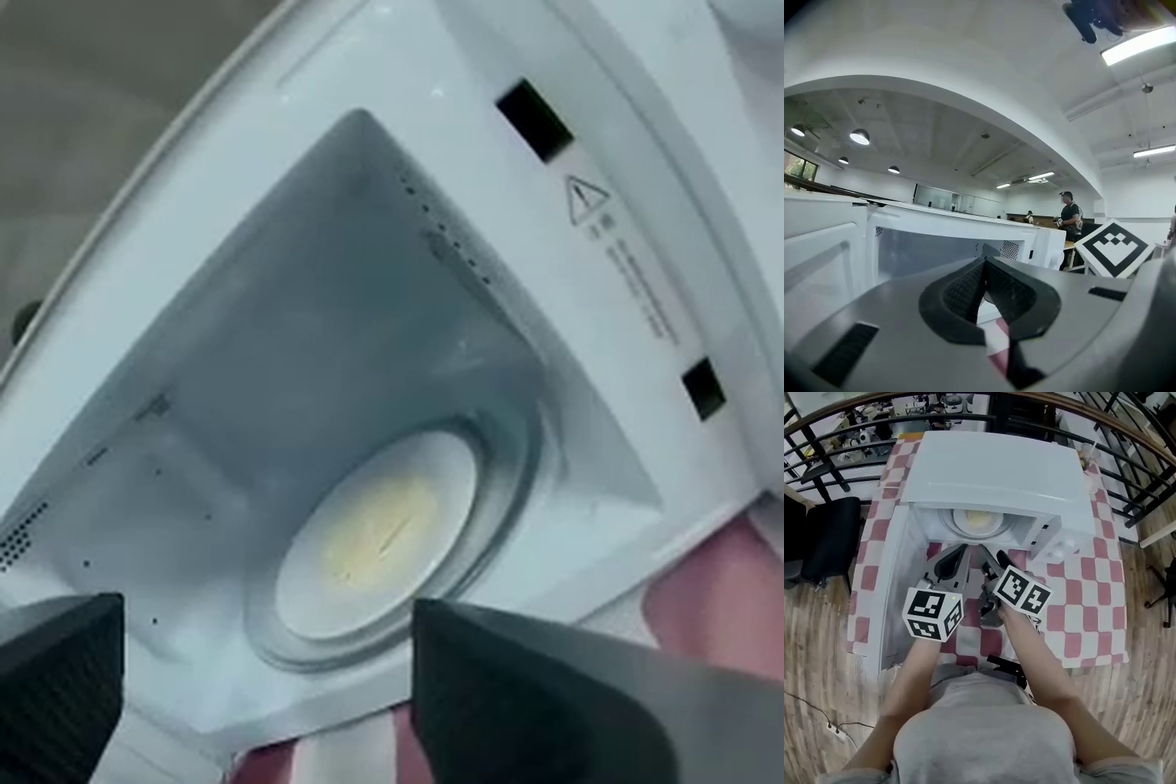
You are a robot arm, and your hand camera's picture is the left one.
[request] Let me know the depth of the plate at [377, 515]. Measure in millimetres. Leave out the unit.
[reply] 293
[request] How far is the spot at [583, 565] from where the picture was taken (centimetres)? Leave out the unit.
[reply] 17
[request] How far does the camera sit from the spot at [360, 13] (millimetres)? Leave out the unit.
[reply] 98
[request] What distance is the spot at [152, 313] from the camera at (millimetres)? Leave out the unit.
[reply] 123
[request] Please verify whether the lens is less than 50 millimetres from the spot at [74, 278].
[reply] No.
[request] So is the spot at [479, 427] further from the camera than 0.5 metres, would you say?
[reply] No.
